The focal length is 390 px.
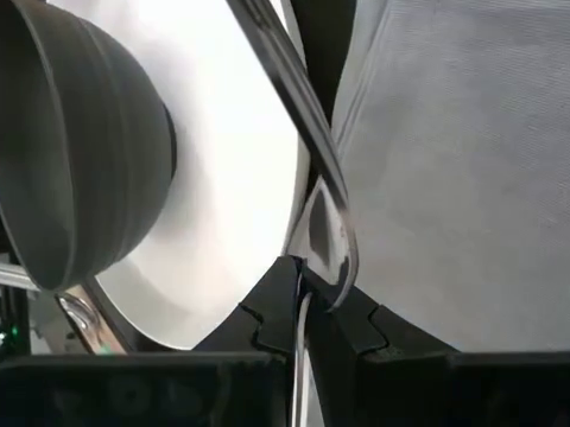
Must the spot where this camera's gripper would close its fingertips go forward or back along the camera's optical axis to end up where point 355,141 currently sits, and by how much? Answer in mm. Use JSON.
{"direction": "forward", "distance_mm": 27}

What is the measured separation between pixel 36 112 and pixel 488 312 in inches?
10.50

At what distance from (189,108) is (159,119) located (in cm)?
1.6

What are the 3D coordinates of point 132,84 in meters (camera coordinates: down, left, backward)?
(-0.062, 0.073, -0.182)

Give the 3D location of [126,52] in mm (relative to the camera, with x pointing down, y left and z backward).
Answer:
(-82, 81, -193)

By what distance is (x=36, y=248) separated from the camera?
0.764 ft

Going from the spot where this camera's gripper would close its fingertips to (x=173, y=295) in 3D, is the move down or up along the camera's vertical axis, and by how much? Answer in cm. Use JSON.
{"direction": "down", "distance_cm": 3.6}

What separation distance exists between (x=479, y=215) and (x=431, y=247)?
0.058 feet

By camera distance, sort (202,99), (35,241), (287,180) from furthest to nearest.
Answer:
(35,241) → (202,99) → (287,180)

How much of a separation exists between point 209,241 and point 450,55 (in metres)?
0.15

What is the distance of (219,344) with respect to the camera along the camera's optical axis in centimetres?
6.0

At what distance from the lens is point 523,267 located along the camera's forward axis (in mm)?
105

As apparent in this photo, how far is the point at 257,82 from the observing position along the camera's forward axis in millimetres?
168

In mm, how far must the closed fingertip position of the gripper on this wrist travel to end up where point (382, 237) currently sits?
38

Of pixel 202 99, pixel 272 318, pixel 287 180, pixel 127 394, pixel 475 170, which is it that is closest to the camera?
pixel 127 394

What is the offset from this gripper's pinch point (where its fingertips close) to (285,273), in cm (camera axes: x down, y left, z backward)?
(-0.4, 0.6, 1.7)

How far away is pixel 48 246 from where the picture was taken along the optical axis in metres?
0.24

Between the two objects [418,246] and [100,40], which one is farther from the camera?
[100,40]

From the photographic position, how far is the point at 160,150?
200mm

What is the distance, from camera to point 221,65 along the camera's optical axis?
0.18m

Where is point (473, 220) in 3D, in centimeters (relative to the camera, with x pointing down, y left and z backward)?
(0.2, -5.4, -11.3)

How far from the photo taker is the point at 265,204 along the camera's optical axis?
17.6 cm

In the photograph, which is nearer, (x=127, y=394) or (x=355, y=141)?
(x=127, y=394)

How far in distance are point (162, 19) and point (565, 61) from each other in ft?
0.60

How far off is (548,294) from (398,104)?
0.07 metres

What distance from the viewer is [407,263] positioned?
0.423 feet

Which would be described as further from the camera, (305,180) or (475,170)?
(305,180)
